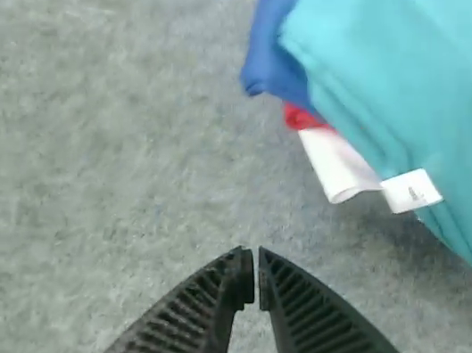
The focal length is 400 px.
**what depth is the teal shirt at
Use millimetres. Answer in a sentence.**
Seen from the camera, the teal shirt lies at a depth of 133 millimeters.

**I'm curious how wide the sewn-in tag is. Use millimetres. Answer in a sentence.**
A grasp on the sewn-in tag requires a jaw opening of about 18 millimeters.

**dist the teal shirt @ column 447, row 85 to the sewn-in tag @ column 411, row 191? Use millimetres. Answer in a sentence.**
Measured point to point, the teal shirt @ column 447, row 85 and the sewn-in tag @ column 411, row 191 are 38 millimeters apart.

